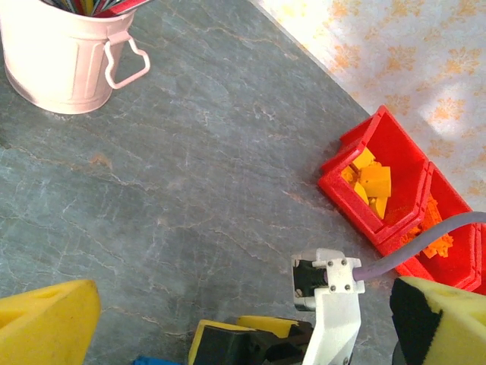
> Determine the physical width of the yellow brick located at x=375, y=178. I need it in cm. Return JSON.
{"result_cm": 4.2}
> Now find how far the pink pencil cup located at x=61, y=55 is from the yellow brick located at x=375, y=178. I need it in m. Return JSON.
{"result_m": 0.396}
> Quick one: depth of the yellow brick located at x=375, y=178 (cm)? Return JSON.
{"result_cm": 42.6}
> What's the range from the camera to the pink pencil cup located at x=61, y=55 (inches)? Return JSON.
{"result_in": 8.6}
